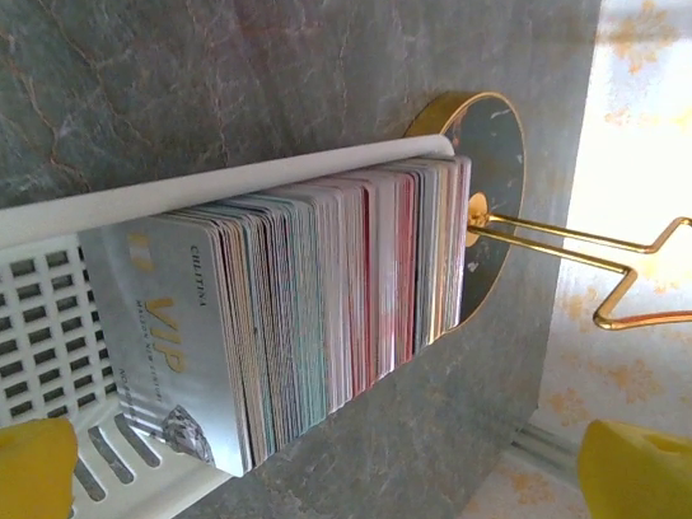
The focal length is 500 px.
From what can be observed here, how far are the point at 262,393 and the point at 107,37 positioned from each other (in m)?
0.117

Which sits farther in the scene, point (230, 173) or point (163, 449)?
point (163, 449)

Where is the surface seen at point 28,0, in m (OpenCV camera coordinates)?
(-0.084, -0.068, 0.127)

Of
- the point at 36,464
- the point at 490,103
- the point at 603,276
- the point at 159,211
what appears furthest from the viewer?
the point at 603,276

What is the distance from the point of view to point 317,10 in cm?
20.3

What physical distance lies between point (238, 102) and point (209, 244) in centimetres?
8.2

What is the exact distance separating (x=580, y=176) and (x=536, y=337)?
0.184m

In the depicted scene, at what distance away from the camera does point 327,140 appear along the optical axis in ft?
0.745

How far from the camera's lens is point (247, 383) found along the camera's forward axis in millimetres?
147

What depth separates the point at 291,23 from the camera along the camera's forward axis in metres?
0.195

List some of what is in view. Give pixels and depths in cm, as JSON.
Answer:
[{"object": "white perforated tray", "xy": [5, 300], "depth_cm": 13.9}]

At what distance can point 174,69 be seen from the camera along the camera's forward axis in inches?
6.41

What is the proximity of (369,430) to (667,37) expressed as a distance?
0.420 metres

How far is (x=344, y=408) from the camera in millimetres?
298

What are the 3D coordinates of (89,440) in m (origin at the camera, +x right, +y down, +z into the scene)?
(-0.090, 0.063, 0.170)

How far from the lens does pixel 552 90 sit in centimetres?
41.9

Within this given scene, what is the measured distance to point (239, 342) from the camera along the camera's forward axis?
140 mm

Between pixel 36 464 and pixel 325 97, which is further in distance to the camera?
pixel 325 97
